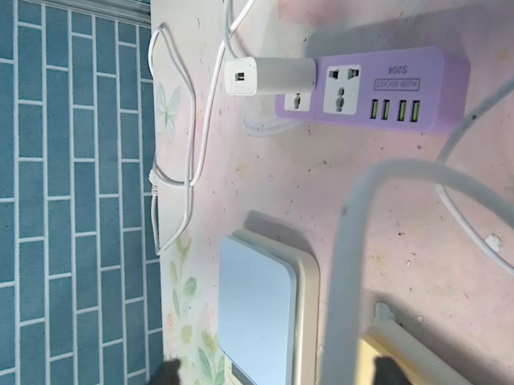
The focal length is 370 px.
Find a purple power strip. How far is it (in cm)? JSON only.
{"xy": [396, 90], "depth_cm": 24.2}
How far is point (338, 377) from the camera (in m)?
0.087
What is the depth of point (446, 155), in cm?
24.5
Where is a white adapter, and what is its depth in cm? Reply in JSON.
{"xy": [253, 76], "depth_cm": 27.0}
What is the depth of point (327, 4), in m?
0.333
